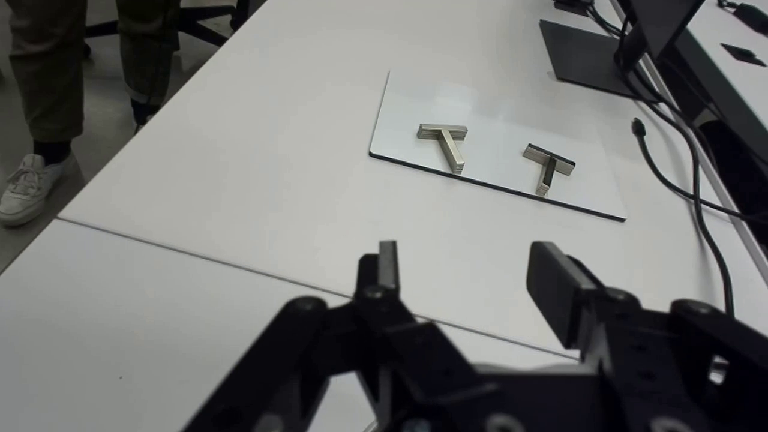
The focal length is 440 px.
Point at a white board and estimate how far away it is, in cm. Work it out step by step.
Location: (422, 101)
Endpoints: (379, 109), (611, 169)
Size in pixels = √((611 − 379)² + (169 − 109)²) = 240 px
Physical size ≈ 28.8 cm
Depth = focal length × physical size / size in pixels = 440 × 28.8 / 240 = 52.8 cm
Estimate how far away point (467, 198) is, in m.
0.448
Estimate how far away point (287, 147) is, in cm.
44.5
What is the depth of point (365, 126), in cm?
49.4
